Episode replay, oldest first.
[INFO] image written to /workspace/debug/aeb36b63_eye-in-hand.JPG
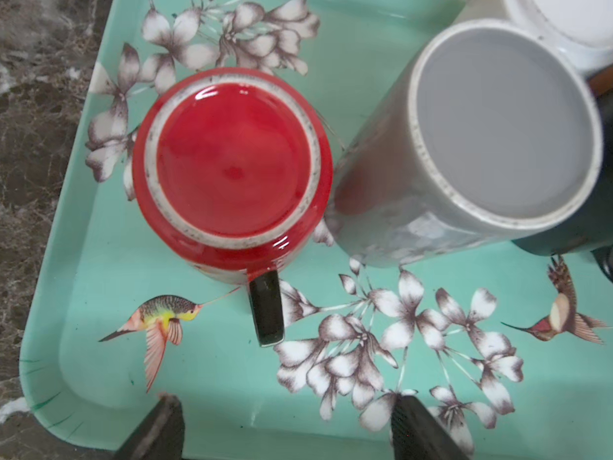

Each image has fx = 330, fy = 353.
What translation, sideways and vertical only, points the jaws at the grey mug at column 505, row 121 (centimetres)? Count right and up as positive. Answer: (7.9, 6.7)
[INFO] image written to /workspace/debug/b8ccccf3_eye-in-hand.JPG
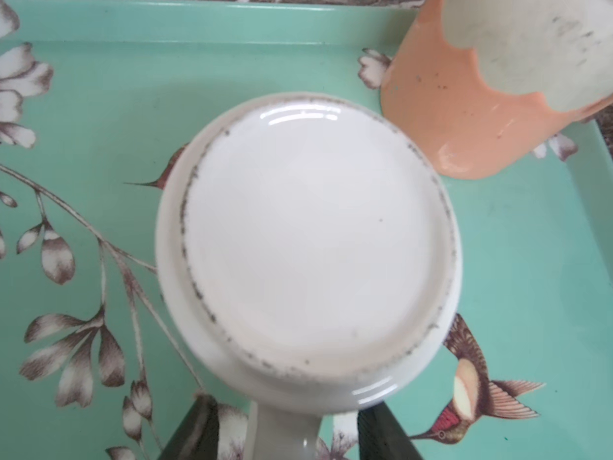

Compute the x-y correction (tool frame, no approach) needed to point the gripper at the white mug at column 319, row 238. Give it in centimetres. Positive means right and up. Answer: (0.8, 5.2)
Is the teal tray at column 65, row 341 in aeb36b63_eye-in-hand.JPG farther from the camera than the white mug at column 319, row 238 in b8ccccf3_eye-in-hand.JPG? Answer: yes
